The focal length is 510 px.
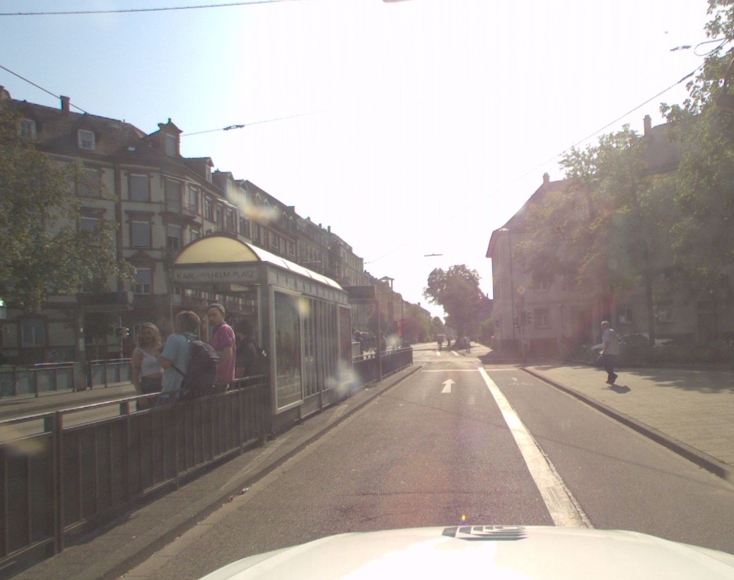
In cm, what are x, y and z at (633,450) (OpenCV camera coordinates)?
(349, 207, 598)

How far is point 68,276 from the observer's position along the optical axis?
1136 inches

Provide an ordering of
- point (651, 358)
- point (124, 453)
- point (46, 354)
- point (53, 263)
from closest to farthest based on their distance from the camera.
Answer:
point (124, 453)
point (651, 358)
point (53, 263)
point (46, 354)

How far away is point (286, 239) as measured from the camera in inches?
2797

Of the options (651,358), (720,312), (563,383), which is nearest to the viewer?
(563,383)

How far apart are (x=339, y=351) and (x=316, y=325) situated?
1.63 meters

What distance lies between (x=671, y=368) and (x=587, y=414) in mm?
8194

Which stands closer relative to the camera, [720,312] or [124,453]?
[124,453]

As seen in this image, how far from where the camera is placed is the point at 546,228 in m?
33.5

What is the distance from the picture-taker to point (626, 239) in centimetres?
2066

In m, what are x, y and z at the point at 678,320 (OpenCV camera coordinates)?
(22.65, 2.02, 33.10)

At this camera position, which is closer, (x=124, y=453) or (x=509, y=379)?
(x=124, y=453)

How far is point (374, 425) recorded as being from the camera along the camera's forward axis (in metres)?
9.09

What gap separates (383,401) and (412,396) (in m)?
1.34

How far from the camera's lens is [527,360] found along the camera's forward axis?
3169cm

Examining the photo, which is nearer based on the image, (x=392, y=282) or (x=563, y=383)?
(x=563, y=383)

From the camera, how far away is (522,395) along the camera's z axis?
1246 cm

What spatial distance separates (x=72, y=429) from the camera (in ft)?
36.8

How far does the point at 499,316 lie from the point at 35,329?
35.1 metres

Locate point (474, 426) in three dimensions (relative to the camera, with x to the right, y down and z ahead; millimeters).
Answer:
(1857, 2292, 8341)

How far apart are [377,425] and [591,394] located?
5.53m

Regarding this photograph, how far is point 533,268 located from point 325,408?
27882mm

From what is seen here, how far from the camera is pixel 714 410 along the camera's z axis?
300 inches
